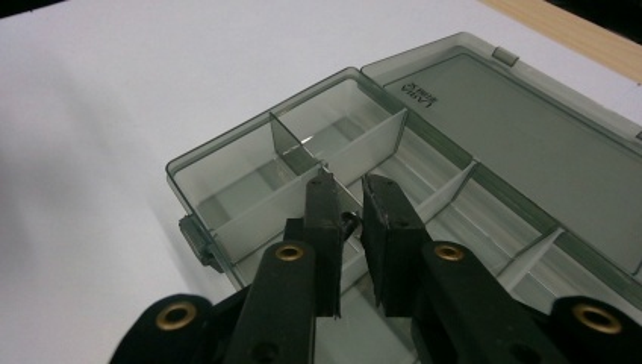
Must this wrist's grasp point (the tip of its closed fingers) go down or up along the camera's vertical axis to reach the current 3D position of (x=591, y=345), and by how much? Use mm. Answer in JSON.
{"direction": "down", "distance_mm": 17}

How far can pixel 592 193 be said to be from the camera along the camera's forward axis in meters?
0.204

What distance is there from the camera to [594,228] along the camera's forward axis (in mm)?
191

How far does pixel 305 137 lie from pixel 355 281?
0.103m

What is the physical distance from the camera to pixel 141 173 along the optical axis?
21.5cm

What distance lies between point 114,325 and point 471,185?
0.211 meters

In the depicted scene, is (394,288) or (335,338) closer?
(394,288)

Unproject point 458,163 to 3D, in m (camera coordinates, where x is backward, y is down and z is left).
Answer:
(-0.177, -0.011, -0.075)

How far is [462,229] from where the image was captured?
19.2cm

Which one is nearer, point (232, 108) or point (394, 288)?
point (394, 288)

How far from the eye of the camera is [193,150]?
0.172 metres

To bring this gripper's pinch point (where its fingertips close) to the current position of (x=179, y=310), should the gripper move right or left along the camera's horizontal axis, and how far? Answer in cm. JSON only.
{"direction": "left", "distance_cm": 3.5}

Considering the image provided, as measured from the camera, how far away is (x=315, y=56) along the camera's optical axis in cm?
28.3

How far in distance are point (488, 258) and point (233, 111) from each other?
0.196 meters

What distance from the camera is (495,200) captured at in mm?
193

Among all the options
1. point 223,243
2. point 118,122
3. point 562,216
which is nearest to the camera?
point 223,243

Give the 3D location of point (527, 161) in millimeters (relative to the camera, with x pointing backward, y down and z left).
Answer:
(-218, -14, -139)

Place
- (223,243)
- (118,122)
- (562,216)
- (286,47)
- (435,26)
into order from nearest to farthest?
1. (223,243)
2. (562,216)
3. (118,122)
4. (286,47)
5. (435,26)

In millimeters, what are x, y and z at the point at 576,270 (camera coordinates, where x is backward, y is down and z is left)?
(-175, 47, -138)

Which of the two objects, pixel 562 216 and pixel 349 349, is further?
pixel 562 216

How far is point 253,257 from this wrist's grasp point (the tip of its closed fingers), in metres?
0.090

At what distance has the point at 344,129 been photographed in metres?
0.235

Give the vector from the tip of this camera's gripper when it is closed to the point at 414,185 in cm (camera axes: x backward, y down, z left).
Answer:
(-9.7, -0.6, -5.1)

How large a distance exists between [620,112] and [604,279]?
0.173 metres

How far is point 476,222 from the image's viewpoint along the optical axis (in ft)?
0.639

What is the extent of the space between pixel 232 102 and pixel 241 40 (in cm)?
8.0

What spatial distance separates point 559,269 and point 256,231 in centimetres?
16.5
